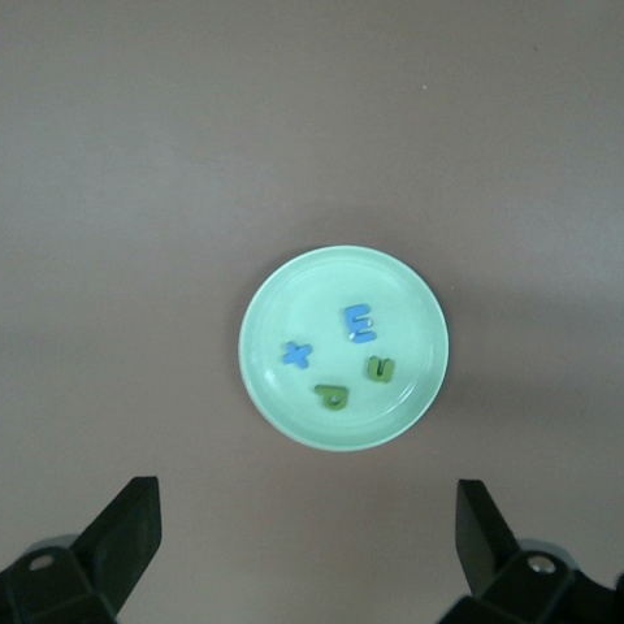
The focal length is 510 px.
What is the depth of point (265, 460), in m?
0.526
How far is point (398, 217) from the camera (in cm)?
49.4
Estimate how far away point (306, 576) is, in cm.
54.5
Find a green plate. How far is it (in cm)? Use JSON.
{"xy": [342, 376], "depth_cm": 51.1}
